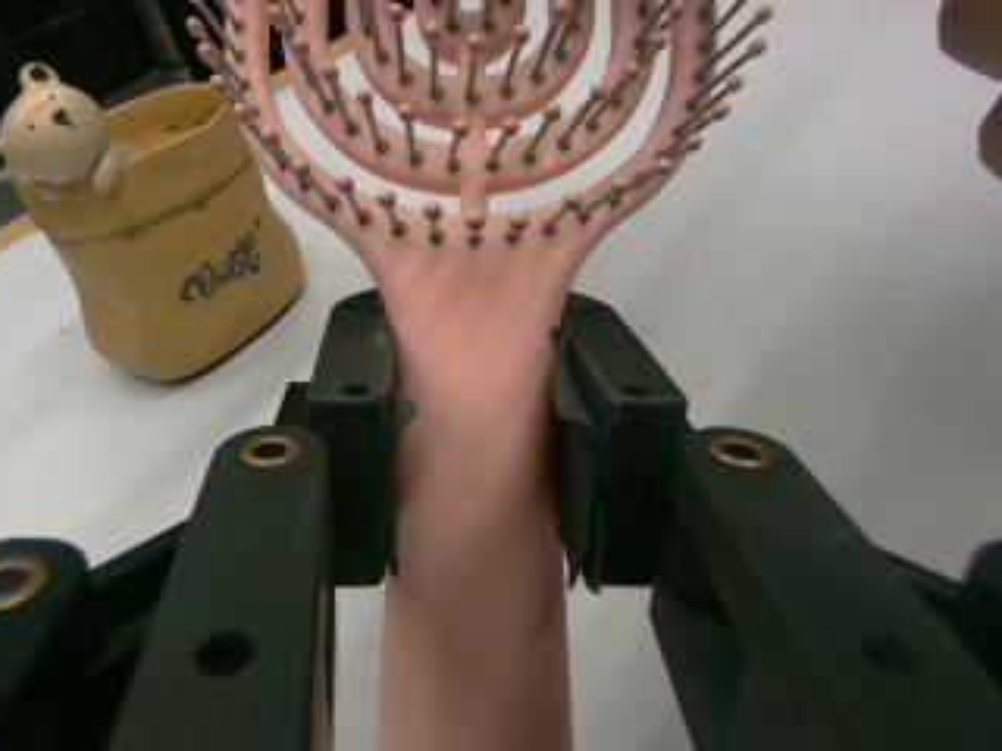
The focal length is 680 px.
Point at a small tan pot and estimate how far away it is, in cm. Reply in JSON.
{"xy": [176, 245], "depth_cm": 21.8}
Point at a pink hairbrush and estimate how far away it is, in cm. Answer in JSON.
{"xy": [480, 486], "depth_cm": 9.4}
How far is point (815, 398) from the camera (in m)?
0.18
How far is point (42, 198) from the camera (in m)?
0.20
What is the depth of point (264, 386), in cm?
23.5
